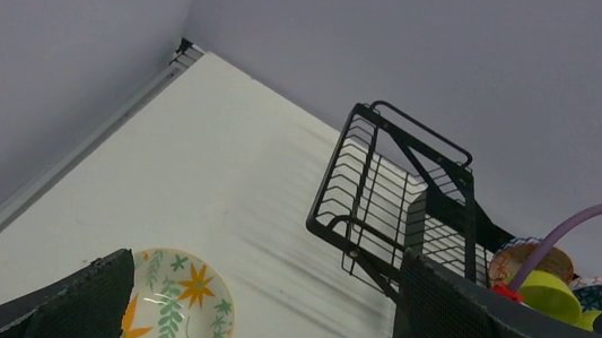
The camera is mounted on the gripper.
### What's the distance between the gripper's fingertips and the flowered bowl seen at (177, 325) in millimeters? Tell me briefly.
It measures 312 mm.

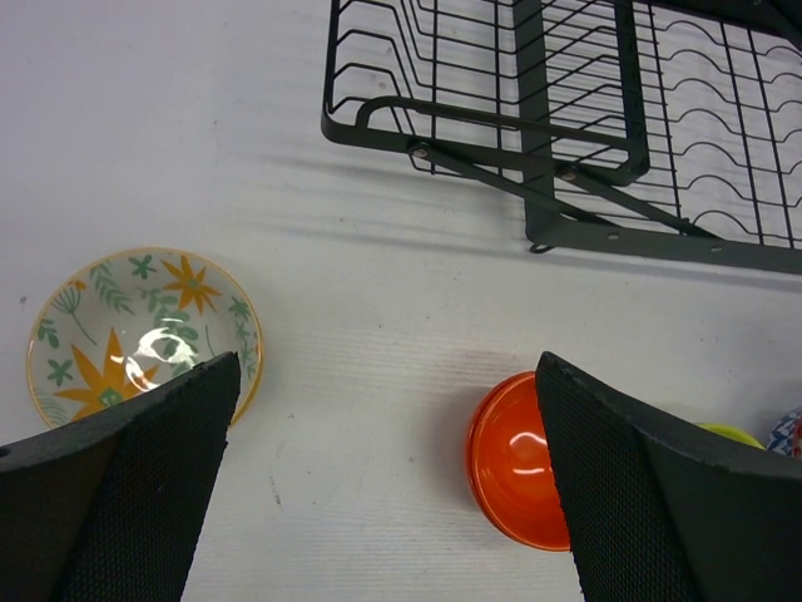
### What's the distance between the gripper's fingertips and the orange bowl seen at (510, 477) in millimeters? Tell me briefly.
It measures 223 mm.

